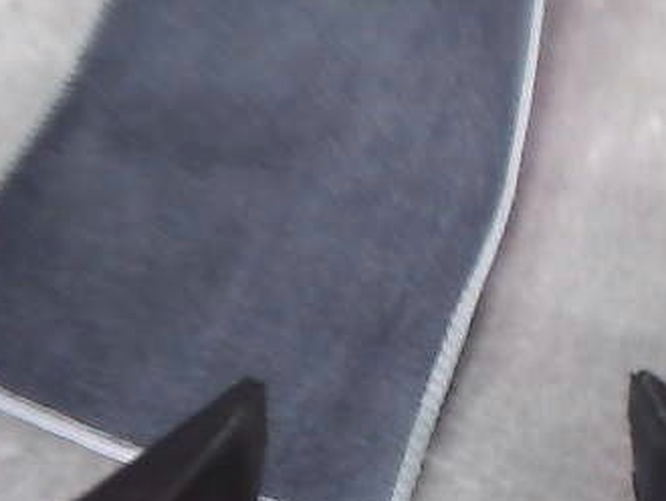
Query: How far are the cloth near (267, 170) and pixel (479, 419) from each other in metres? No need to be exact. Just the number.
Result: 0.13
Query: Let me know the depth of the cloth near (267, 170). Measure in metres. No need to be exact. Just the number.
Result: 0.36
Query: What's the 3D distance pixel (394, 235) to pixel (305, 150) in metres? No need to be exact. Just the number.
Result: 0.06
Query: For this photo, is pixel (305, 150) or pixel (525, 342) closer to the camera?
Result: pixel (525, 342)
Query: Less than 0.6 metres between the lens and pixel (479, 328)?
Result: yes
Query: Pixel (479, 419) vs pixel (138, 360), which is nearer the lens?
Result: pixel (479, 419)
